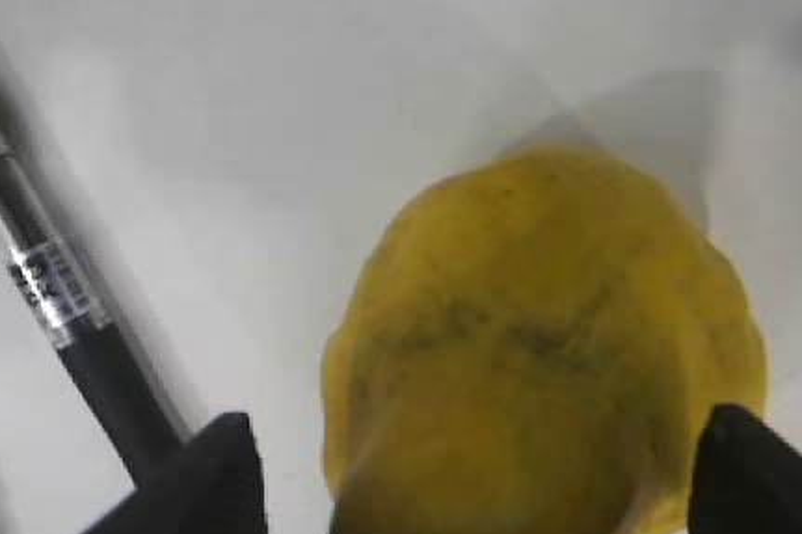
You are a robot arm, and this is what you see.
The gripper-frame move from the fingertips to the pear at (x=542, y=393) is 1 cm right, 1 cm up and 0 cm back.
